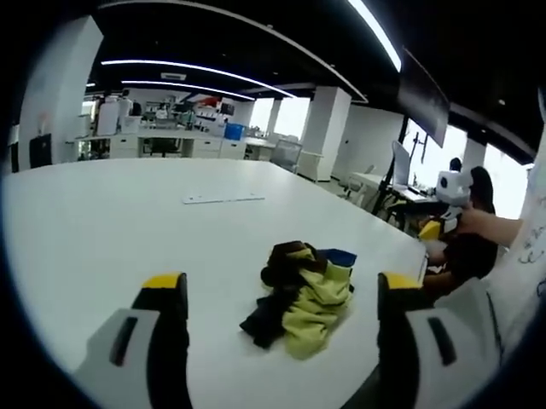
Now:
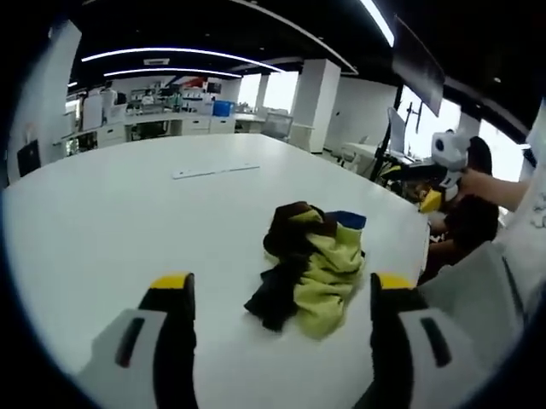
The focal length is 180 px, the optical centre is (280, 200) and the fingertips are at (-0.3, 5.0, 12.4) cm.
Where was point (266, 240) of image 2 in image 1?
[263, 272]
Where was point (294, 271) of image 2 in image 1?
[285, 300]
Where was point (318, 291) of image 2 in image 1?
[304, 319]
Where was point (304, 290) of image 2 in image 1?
[292, 317]
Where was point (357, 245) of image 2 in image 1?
[344, 281]
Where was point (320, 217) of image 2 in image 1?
[312, 256]
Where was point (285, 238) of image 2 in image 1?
[280, 272]
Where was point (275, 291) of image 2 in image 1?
[266, 316]
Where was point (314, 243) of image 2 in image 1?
[305, 277]
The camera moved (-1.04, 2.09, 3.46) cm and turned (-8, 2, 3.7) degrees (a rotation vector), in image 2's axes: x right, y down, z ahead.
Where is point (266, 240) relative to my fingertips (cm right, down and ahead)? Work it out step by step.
Same point in image 1: (263, 272)
Lens distortion: small
With the camera's turn undone = (263, 272) rotated by (8, -2, -3.7) degrees = (261, 246)
Shift in y = 246 - 240 = 6 px, too small to triangulate
Estimated depth ≈ 23.3 cm
Right of the camera ≈ -1.8 cm
Down from the camera ≈ 5.4 cm
From the fingertips = (right, down, depth) - fingertips = (-1.8, 5.4, 23.3) - (-0.3, 5.0, 12.4) = (-1.5, 0.4, 10.9) cm
Would closing now pinch that exact spot? no
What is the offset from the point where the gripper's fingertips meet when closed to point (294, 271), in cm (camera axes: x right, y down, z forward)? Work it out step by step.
Same point in image 1: (285, 300)
Lens distortion: large, but it mostly cancels out here
With the camera's turn undone = (285, 300) rotated by (8, -2, -3.7) degrees = (284, 269)
Shift in x = 284 - 294 = -10 px
Pixels from centre = 284 - 280 = 4 px
Depth = (focal length · move right - pixels from centre · move ahead) / shift = (180 · (-1.04) - 4 · 3.46) / (-10) = (-187.2 - 13.84) / (-10) = -201.04 / (-10) = 20.1 cm
Right of the camera ≈ 1.7 cm
Down from the camera ≈ 8.5 cm
From the fingertips = (right, down, depth) - fingertips = (1.7, 8.5, 20.1) - (-0.3, 5.0, 12.4) = (2.0, 3.5, 7.7) cm
Would closing now pinch that exact spot? no
